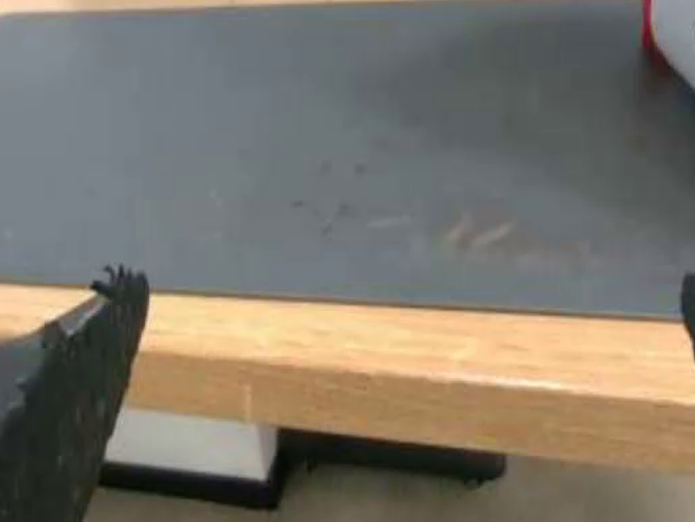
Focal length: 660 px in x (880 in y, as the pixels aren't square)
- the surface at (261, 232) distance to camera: 290 mm
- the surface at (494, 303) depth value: 234 mm
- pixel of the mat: (261, 147)
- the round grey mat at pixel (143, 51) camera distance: Not in the image
